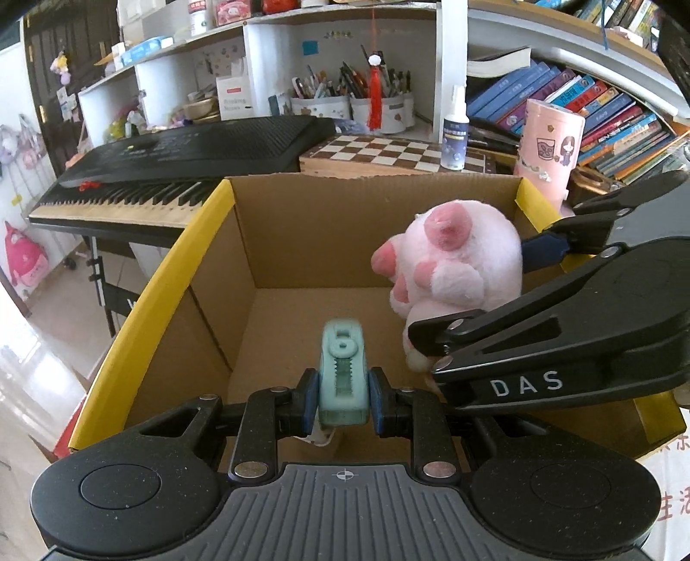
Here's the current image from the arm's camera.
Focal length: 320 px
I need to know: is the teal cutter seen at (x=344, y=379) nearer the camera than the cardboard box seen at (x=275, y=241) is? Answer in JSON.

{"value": true}

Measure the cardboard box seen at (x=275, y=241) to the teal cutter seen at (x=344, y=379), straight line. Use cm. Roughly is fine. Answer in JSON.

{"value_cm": 16}

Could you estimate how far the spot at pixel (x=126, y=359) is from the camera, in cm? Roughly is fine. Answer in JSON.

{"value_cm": 11}

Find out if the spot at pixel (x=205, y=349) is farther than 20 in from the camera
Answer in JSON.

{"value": false}

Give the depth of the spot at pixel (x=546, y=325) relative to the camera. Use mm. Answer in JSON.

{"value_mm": 71}

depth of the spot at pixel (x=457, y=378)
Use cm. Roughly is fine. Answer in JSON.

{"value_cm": 9}

